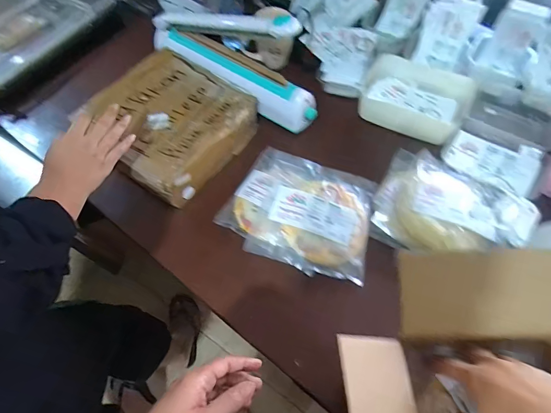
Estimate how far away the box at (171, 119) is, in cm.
70.3
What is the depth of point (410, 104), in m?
0.715
